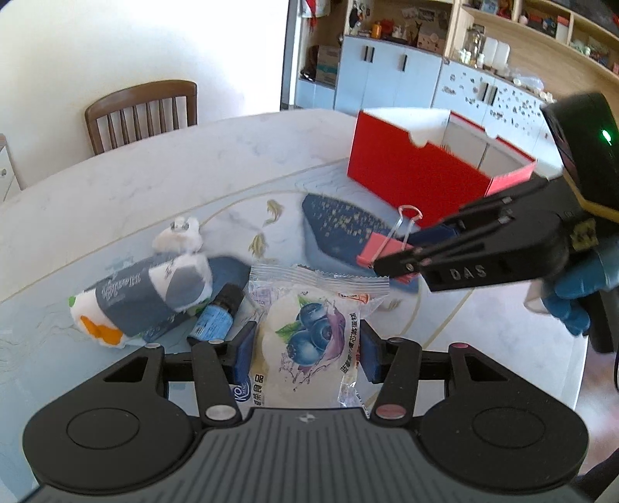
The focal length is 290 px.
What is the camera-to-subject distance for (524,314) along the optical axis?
0.874 feet

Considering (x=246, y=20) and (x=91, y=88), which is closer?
(x=91, y=88)

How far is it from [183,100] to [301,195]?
2.975 ft

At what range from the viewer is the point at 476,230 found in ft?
0.507

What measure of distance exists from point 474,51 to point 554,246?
2.386 m

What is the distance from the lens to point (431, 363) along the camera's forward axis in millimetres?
88

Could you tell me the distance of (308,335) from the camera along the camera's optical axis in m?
0.124

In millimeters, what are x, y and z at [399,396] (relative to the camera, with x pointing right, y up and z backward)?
(24, -35, -65)

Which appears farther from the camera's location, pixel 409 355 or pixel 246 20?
pixel 246 20

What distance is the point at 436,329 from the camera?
247 mm

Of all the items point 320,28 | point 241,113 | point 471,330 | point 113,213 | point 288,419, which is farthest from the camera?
point 320,28

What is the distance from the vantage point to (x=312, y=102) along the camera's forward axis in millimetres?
2765

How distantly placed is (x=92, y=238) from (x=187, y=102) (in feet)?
2.930

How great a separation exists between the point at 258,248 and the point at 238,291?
2.90 inches

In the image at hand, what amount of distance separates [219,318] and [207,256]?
0.096 metres

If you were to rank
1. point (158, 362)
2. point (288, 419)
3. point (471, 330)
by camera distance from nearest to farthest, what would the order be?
point (288, 419) → point (158, 362) → point (471, 330)

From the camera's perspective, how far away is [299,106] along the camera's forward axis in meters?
2.940

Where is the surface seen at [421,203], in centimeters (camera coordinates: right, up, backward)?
(14.3, 6.9, -34.0)

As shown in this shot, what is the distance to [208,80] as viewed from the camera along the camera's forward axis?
1.028m

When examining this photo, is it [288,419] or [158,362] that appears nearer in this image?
[288,419]

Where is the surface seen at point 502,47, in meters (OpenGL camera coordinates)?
(1.444, 1.550, -1.325)

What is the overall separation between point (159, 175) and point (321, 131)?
0.340 m

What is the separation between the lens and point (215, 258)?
28.4 cm
